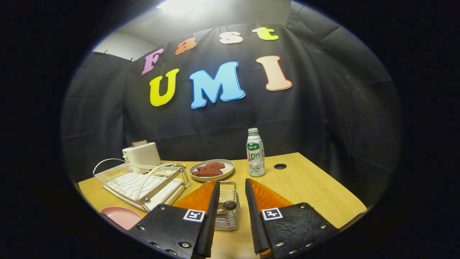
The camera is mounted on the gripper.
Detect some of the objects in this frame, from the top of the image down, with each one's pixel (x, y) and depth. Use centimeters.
1. blue letter: [226, 76]; 63.6 cm
2. orange letter: [277, 80]; 58.9 cm
3. yellow letter: [156, 100]; 72.6 cm
4. white plastic bottle: [255, 152]; 38.6 cm
5. white toaster: [147, 154]; 52.7 cm
6. white plate: [229, 168]; 49.7 cm

